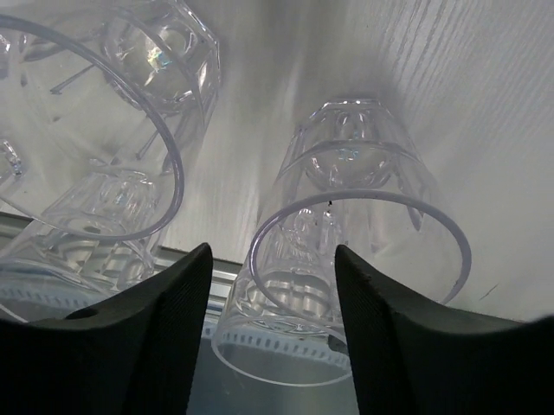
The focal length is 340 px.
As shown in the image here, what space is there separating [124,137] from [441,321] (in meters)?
0.20

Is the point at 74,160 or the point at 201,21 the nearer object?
the point at 201,21

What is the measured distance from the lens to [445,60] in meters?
0.16

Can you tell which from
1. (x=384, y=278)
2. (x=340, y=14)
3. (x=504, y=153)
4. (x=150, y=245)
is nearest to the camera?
(x=384, y=278)

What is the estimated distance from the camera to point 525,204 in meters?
0.21

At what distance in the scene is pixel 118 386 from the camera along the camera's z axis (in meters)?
0.07

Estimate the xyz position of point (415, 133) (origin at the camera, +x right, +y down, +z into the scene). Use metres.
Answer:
(0.075, -0.040, 0.184)

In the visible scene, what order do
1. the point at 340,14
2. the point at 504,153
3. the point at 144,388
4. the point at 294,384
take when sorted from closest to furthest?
the point at 144,388 → the point at 340,14 → the point at 504,153 → the point at 294,384

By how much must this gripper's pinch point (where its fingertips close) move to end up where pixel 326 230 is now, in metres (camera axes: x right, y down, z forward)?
(0.035, -0.002, 0.078)

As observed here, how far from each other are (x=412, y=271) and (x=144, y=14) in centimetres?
23.9

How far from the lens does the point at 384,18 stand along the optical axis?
5.83 inches

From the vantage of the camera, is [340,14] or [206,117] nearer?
[340,14]

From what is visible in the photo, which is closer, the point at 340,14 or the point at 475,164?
the point at 340,14

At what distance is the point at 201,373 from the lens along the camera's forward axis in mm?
440

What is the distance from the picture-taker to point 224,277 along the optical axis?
296 millimetres

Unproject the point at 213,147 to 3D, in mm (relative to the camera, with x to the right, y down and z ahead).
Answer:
(-39, -36, 206)

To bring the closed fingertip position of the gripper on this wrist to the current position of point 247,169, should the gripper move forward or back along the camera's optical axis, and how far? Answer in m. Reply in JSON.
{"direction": "forward", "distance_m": 0.065}

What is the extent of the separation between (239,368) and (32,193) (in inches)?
11.52

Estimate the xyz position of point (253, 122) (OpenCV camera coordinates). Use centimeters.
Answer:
(-1.4, -4.8, 19.1)

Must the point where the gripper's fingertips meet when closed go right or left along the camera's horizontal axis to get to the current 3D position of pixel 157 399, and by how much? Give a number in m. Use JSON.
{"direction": "left", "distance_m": 0.027}

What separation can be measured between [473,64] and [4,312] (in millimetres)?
511

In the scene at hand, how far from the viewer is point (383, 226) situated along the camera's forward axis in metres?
0.23

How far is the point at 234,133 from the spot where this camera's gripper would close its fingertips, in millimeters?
81

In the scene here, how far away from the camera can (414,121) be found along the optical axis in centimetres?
17.9

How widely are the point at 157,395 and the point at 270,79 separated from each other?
14.6 centimetres

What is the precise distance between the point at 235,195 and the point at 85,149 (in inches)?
4.02

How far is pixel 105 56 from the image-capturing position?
6.90 inches
